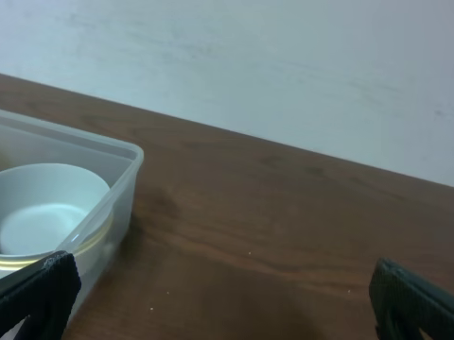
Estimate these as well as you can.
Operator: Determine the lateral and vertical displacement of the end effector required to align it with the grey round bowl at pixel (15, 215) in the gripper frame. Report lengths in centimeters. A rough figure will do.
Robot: 20 to the left and 9 down
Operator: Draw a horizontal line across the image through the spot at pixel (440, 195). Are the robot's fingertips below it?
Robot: yes
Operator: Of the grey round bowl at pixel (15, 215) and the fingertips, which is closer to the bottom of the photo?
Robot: the fingertips
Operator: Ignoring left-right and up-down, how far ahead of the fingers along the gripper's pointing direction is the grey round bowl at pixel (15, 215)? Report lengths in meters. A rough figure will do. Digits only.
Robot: 0.17
